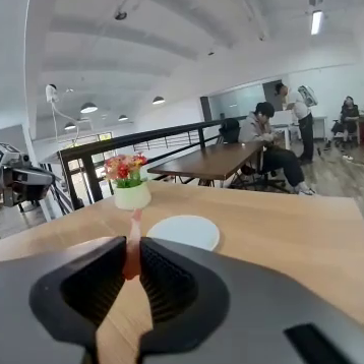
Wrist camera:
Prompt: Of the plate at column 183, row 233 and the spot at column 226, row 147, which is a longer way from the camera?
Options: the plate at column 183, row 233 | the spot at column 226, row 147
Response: the spot at column 226, row 147

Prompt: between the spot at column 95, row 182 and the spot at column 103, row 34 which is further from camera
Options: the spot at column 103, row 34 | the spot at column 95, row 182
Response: the spot at column 103, row 34

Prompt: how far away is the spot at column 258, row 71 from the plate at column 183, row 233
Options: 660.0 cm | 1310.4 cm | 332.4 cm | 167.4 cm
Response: 660.0 cm

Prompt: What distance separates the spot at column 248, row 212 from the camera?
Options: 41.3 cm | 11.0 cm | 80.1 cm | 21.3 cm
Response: 41.3 cm

